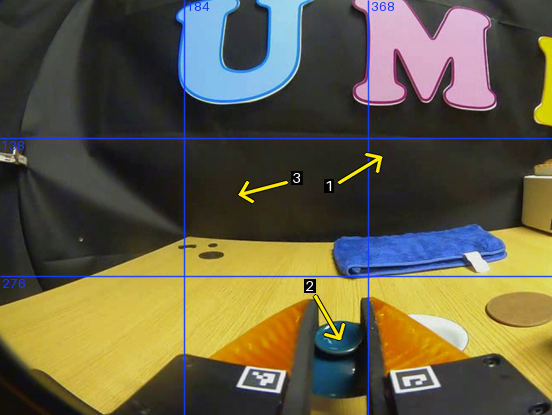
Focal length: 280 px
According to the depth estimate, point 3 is sixty-five centimetres from the camera.
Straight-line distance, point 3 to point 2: fifty-five centimetres.
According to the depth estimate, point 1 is fifty-six centimetres from the camera.
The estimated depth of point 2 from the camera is twelve centimetres.
